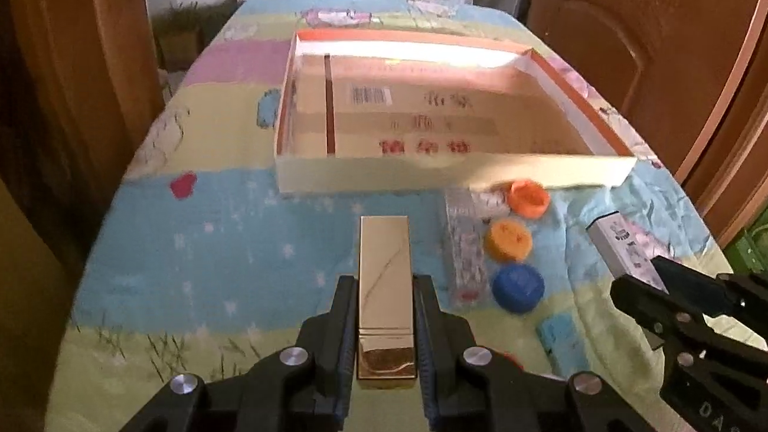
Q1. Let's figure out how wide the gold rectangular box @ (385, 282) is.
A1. 1.7 cm.

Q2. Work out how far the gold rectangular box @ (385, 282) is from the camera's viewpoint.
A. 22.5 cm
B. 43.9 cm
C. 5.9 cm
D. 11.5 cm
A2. D

